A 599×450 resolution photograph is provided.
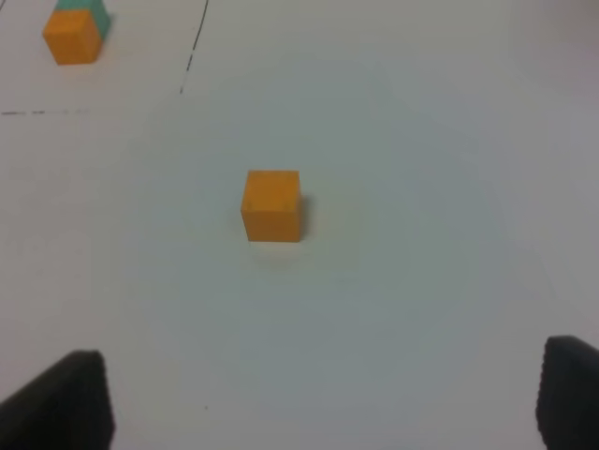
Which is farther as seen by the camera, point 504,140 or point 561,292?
point 504,140

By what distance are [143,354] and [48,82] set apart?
1.150 ft

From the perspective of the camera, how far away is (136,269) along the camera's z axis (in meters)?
0.43

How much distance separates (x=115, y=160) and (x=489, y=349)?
35.0 cm

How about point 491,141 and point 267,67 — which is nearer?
point 491,141

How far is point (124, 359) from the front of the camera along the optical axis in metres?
0.39

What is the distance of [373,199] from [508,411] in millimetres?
188

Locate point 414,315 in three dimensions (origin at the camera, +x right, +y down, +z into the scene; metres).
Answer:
(0.081, 0.060, 0.391)

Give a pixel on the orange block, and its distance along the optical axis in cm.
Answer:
[272, 205], 41.0 cm

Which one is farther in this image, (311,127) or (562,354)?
(311,127)

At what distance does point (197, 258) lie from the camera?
0.44 m

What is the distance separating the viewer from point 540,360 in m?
0.36

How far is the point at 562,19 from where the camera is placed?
59.6 cm

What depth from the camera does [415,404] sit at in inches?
13.88

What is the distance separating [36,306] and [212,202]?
154mm

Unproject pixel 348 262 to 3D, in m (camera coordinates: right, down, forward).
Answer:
(0.038, 0.025, 0.423)

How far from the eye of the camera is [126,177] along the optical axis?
1.628 feet

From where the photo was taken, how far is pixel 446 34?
1.945 ft
